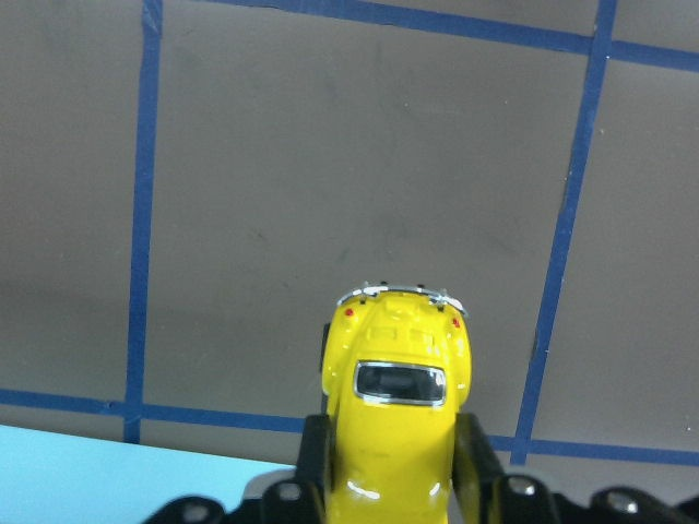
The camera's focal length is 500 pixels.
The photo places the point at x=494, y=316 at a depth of 30 centimeters.
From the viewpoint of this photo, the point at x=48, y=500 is 27 centimeters away.
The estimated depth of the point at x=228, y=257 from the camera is 29 centimeters.
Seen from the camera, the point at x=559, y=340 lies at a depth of 30 centimeters.
